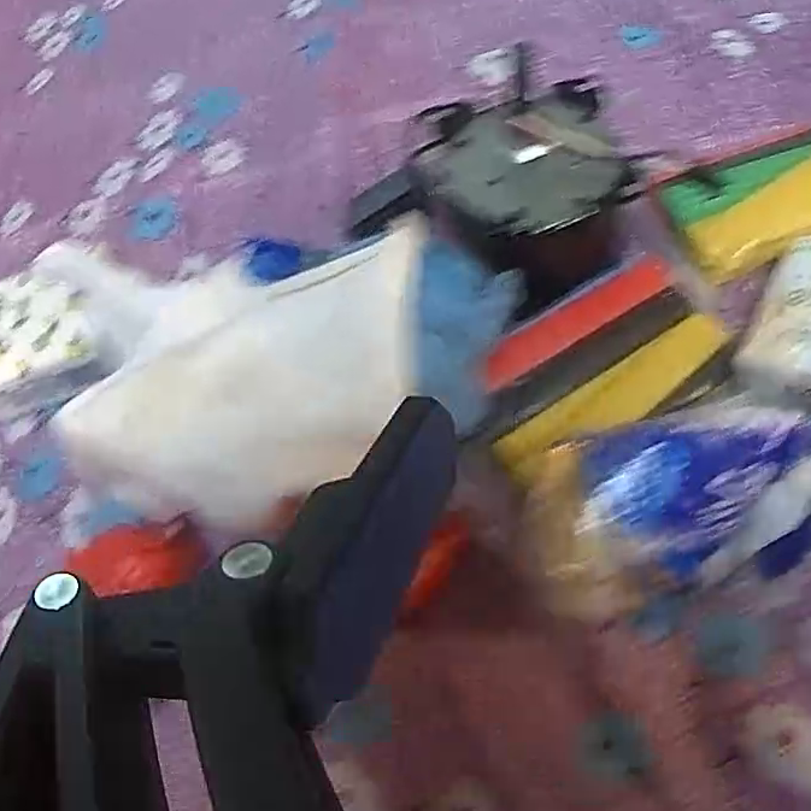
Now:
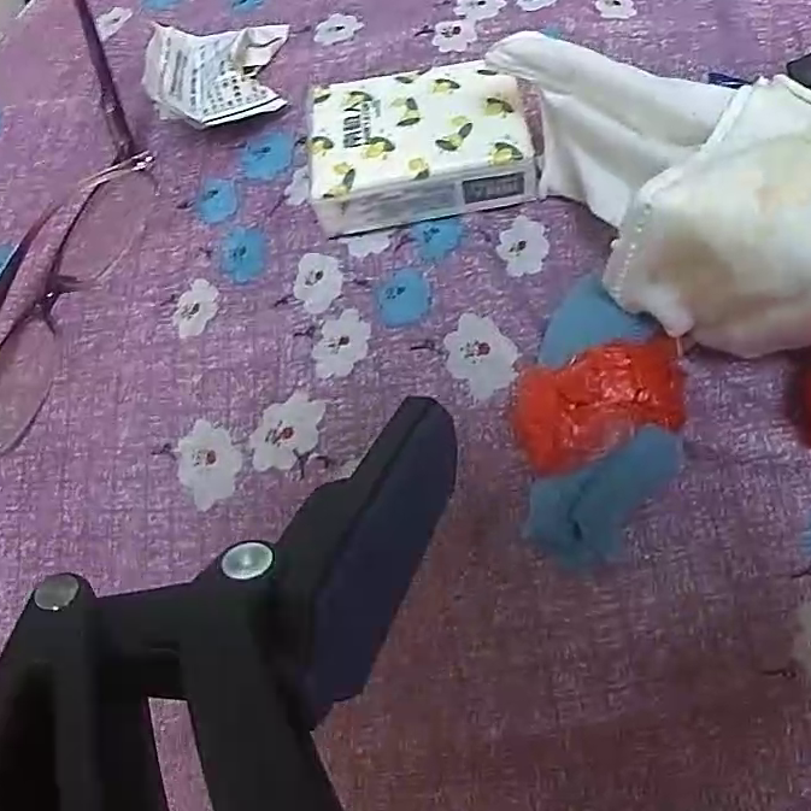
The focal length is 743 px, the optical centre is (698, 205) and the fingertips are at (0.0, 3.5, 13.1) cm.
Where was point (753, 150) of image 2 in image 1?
[147, 365]
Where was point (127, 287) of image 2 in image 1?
out of view
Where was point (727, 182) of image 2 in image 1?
[109, 406]
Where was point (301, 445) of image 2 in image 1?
out of view
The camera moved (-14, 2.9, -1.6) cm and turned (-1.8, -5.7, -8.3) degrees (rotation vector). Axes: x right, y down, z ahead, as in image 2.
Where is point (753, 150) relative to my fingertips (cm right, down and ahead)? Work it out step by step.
Match in image 1: (147, 365)
Lens distortion: too large to triangulate
Depth by eye: about 17.4 cm
Right of the camera = (x - centre x) * depth / focal length = (753 - 698) * 17.4 / 743 = 1.3 cm
Down from the camera = (y - centre y) * depth / focal length = (150 - 205) * 17.4 / 743 = -1.3 cm
Offset = (right, down, depth) - fingertips = (1.3, -1.3, 17.4) - (0.0, 3.5, 13.1) = (1.3, -4.8, 4.3) cm
If I closed now, would that point be between the fingertips? no
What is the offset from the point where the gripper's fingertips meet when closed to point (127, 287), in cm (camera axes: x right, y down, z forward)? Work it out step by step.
Match in image 1: out of view, so can't triangulate
Depth by eye: about 19.6 cm
Right of the camera: about -19.4 cm
Down from the camera: about 2.8 cm
Offset = (right, down, depth) - fingertips = (-19.4, 2.8, 19.6) - (0.0, 3.5, 13.1) = (-19.4, -0.7, 6.5) cm
If I closed now, would that point be between the fingertips? no
